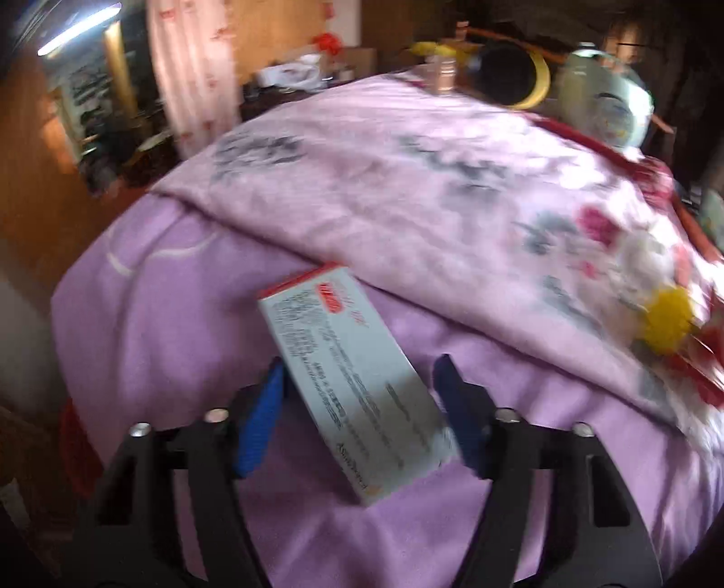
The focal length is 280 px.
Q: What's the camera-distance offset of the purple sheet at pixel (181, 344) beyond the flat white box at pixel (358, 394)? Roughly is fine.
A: 1 inch.
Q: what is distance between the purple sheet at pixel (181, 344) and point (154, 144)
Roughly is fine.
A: 117 inches.
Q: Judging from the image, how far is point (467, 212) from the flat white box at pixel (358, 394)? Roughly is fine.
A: 6 inches.
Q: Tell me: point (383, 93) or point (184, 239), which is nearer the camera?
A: Point (184, 239).
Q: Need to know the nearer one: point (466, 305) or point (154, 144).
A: Point (466, 305).
